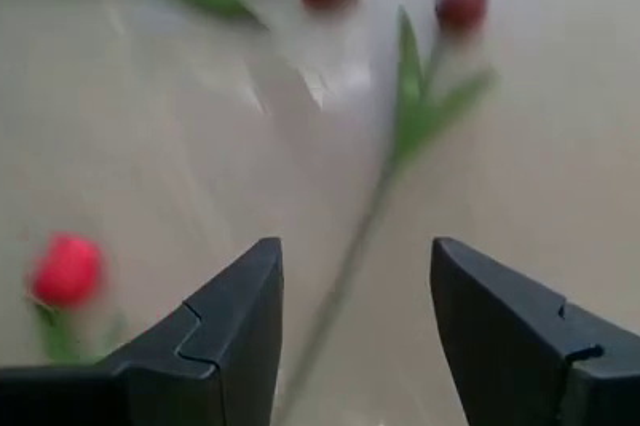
- how far is the hand from the leaf seen at x=59, y=343 at the finger tips
- The fingertips are 0.299 meters from the leaf seen at x=59, y=343.
